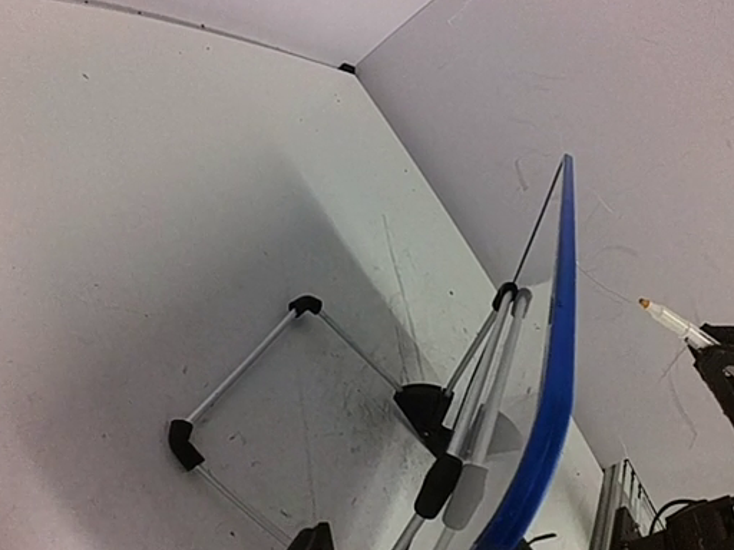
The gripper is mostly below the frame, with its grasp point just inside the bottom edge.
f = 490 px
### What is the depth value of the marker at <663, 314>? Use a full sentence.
The marker at <663, 314> is at a depth of 22.8 cm.

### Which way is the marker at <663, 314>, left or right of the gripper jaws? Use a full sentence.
The lateral correction needed for the marker at <663, 314> is to the right.

